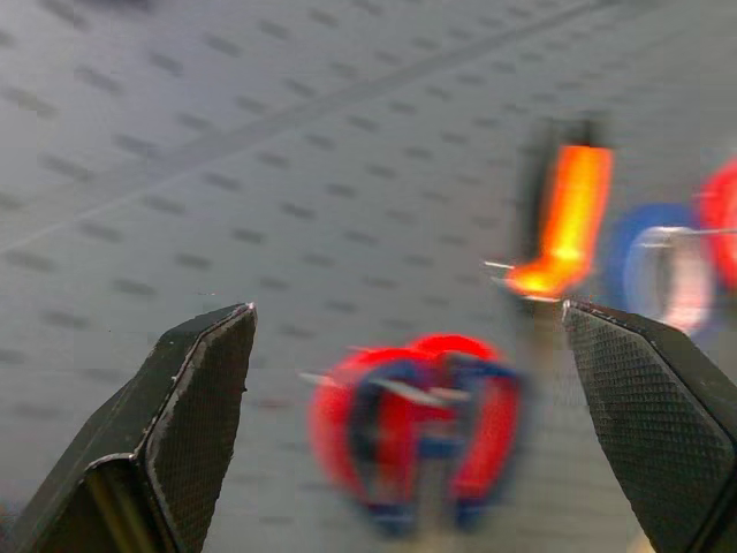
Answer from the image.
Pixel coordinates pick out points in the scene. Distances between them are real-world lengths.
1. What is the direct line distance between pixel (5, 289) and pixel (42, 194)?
About 3.7cm, straight-line.
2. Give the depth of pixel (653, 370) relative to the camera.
7.3cm.
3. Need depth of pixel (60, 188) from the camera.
Roughly 16.8cm from the viewpoint.
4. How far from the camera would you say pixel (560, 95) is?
Depth: 28.9cm.
